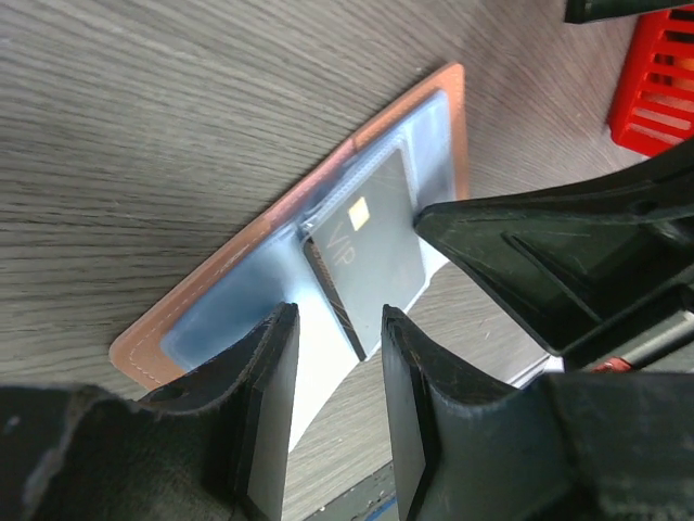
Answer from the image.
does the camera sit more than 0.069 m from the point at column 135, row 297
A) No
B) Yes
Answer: B)
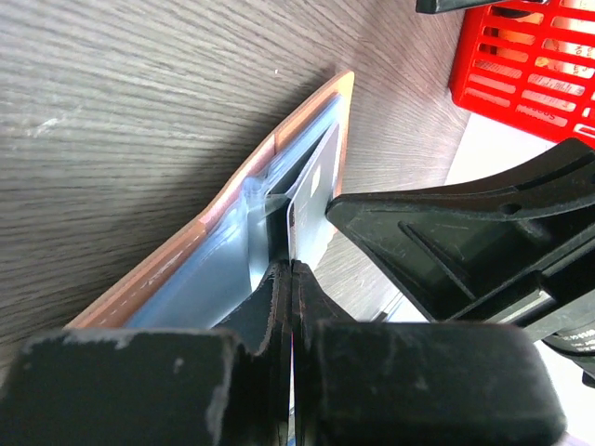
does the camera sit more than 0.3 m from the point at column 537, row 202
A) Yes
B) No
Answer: B)
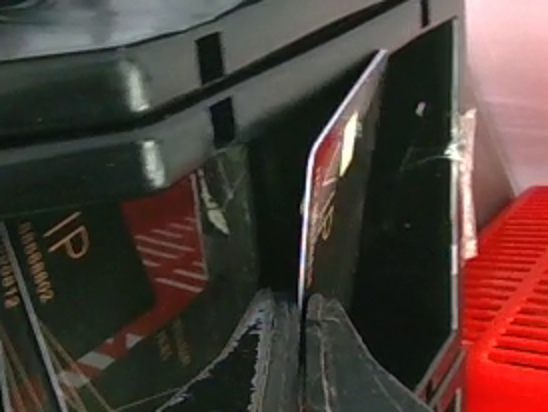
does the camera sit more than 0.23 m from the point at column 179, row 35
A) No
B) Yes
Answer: A)
